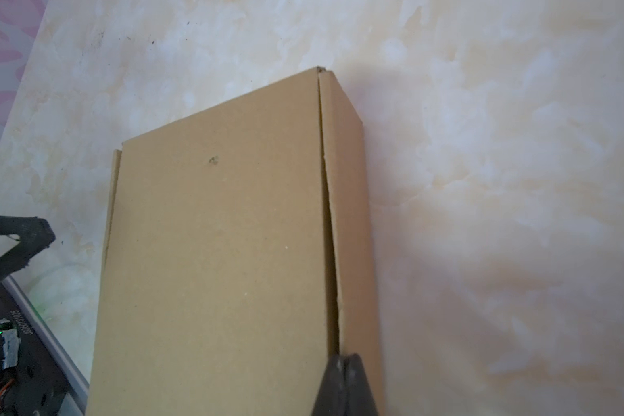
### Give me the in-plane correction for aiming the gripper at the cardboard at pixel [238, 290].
About 1.7 inches to the left and 0.3 inches up.

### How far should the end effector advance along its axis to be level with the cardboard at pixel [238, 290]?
1.2 inches from the fingertips.

